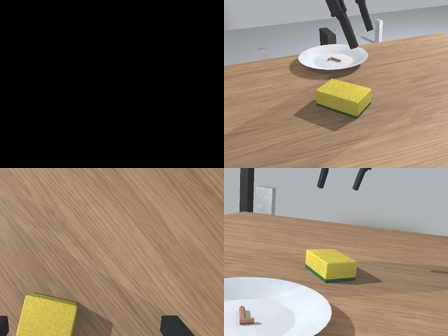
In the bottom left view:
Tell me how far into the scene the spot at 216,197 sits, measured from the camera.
About 34.6 cm from the camera.

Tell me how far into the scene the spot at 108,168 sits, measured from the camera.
About 32.6 cm from the camera.

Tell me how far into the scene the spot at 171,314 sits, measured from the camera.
About 31.7 cm from the camera.

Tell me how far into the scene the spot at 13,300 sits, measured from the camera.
About 28.4 cm from the camera.

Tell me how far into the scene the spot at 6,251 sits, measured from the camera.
About 28.9 cm from the camera.

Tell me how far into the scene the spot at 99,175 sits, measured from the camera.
About 32.2 cm from the camera.

